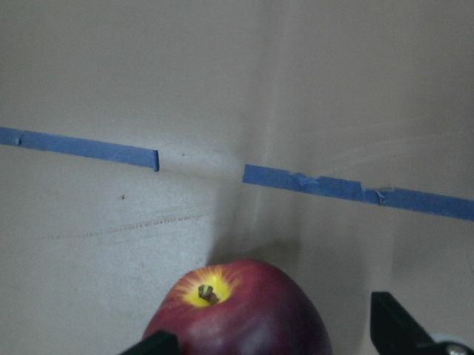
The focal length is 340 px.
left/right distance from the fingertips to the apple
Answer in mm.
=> Left 11 mm.
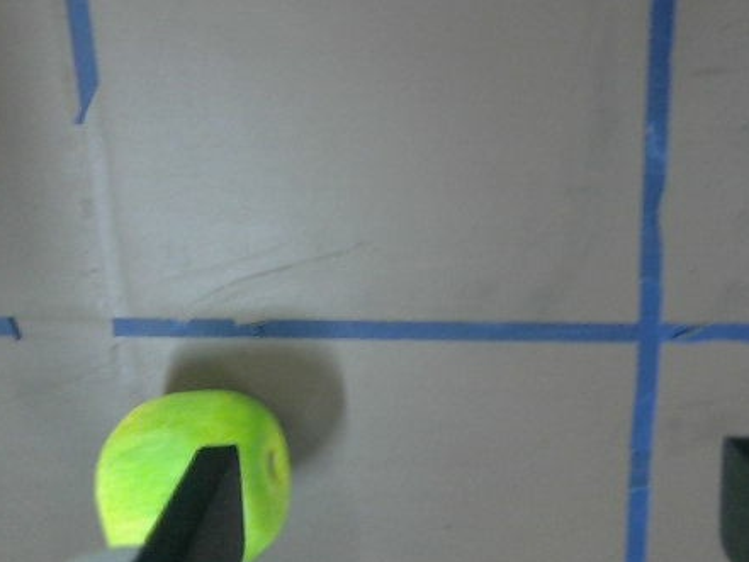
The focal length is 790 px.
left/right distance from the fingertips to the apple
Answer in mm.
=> Left 121 mm.
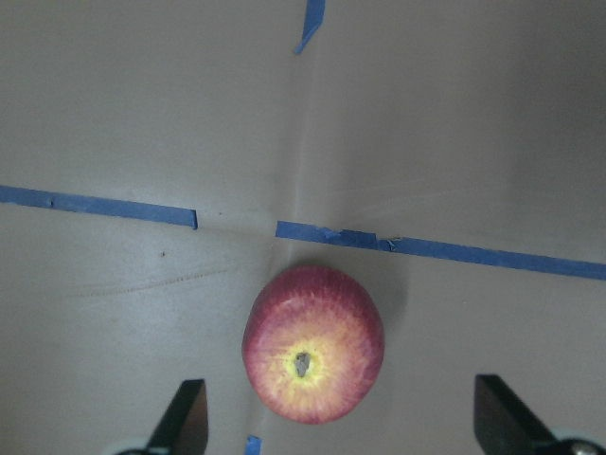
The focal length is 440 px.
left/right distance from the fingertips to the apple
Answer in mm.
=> Left 9 mm.
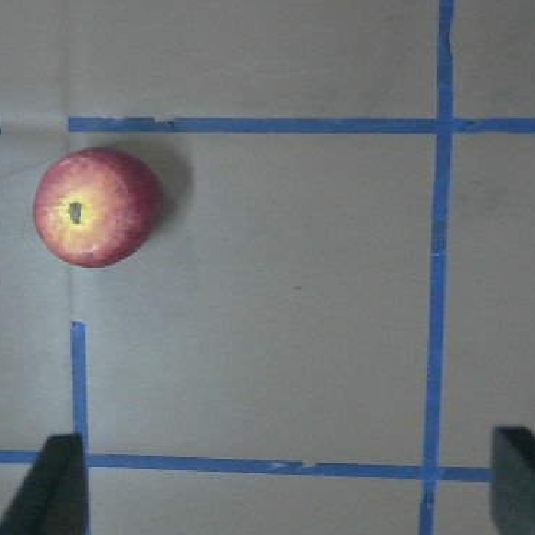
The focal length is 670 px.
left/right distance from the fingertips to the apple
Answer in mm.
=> Left 93 mm.
